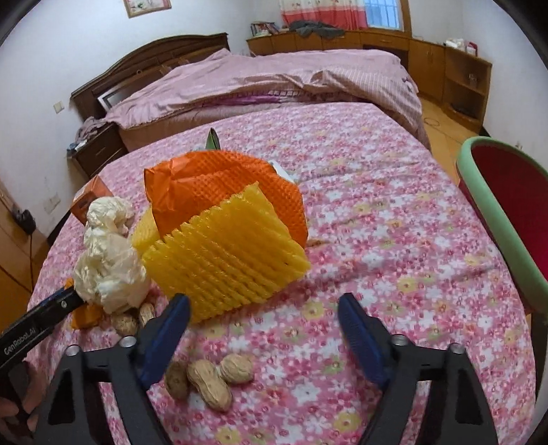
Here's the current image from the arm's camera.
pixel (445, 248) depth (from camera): 11.9cm
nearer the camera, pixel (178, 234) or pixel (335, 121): Pixel (178, 234)
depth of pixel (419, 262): 11.8cm
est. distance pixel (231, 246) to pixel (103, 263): 9.3cm
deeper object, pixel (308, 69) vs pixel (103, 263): Pixel (308, 69)
